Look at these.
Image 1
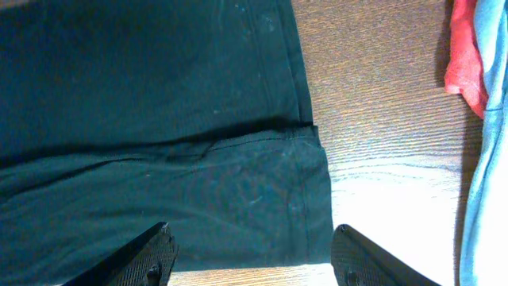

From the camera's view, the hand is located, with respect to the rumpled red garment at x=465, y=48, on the left.
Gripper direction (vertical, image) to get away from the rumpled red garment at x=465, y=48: down.
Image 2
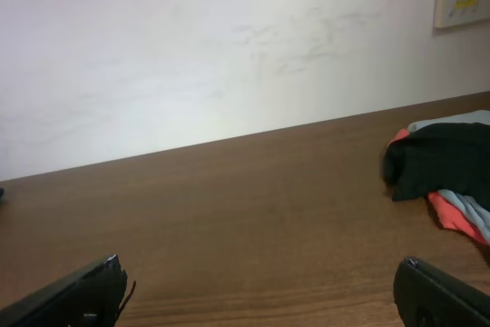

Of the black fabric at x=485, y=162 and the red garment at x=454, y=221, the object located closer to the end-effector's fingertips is the red garment.
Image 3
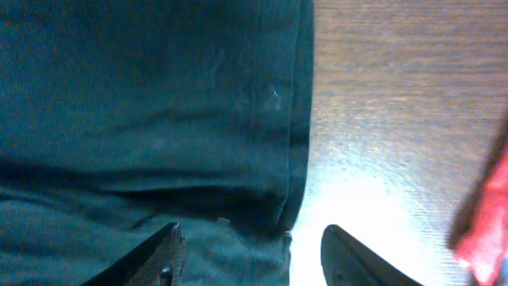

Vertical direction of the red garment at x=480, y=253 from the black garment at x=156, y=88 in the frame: down
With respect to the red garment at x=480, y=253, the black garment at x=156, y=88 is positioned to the left in the frame.
